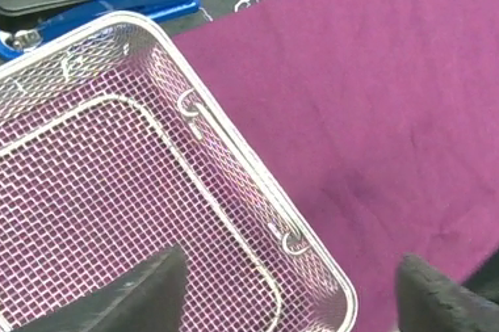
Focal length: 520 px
Operator: Depth reading at the blue stapler near x=33, y=7? Round it.
Robot: About 31 centimetres.
Operator: Give the horizontal offset in the image from the fingertips to the blue stapler near x=33, y=7. Round it.
Robot: 16 centimetres to the left.
